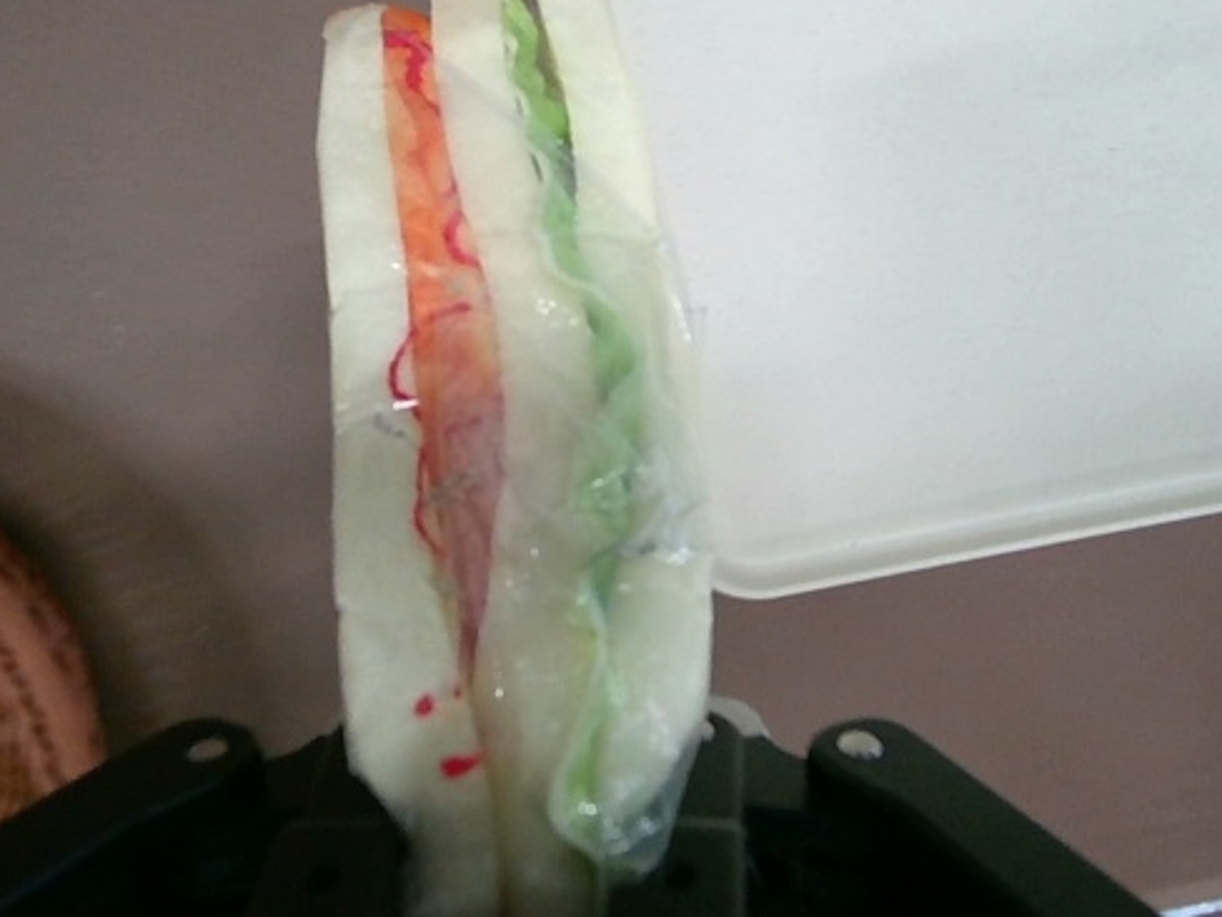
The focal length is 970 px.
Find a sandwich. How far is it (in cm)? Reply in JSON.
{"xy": [509, 457], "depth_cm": 11.5}
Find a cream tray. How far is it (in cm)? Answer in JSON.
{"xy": [1030, 154], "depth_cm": 32.8}
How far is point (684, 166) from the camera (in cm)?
33.0
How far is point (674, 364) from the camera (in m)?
0.124
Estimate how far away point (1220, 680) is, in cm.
35.3
